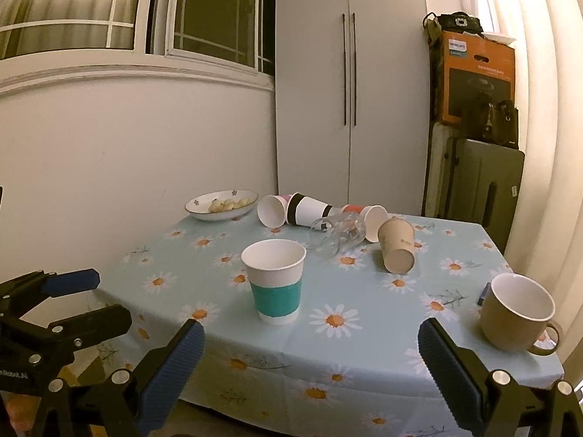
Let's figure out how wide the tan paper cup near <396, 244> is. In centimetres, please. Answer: 5.6 cm
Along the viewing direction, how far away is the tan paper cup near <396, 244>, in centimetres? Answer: 41.1 cm
